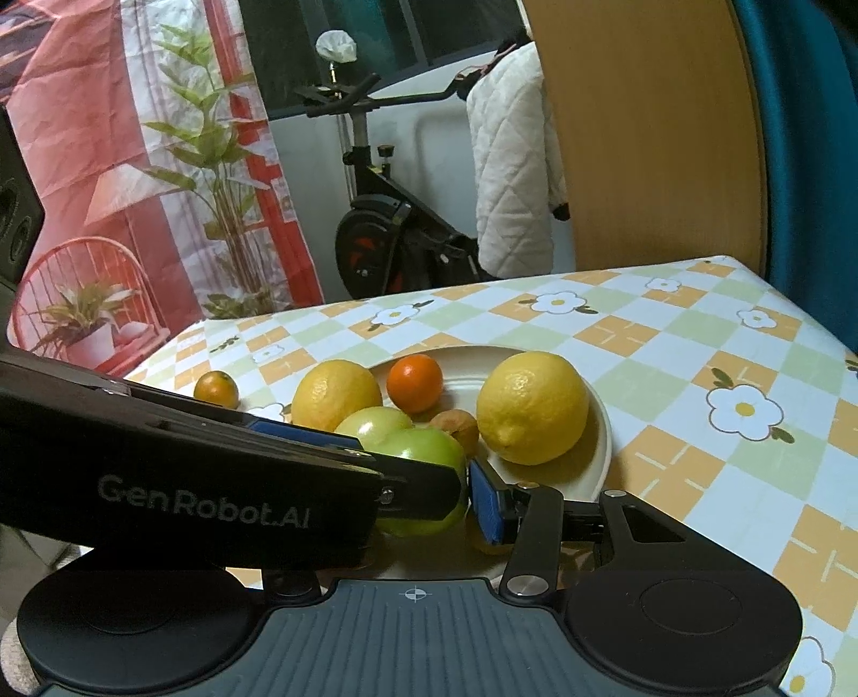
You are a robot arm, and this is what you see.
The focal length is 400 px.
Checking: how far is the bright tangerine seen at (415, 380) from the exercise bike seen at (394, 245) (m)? 1.094 meters
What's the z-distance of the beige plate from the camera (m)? 0.180 meters
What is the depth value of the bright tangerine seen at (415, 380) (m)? 0.251 meters
